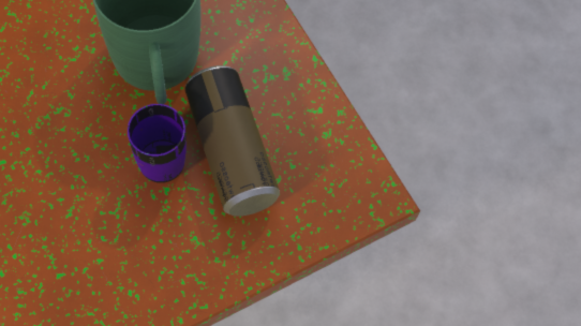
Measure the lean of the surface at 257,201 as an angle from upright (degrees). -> ~0 deg.
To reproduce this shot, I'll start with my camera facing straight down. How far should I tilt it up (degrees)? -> ~24 deg.
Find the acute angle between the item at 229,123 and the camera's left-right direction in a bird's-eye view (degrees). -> ~71 deg.
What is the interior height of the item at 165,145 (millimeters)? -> ~68 millimetres.
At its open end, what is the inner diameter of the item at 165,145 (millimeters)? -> ~48 millimetres.
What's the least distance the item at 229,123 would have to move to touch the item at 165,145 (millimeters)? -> ~15 millimetres.
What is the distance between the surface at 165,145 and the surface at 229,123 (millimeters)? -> ~79 millimetres.
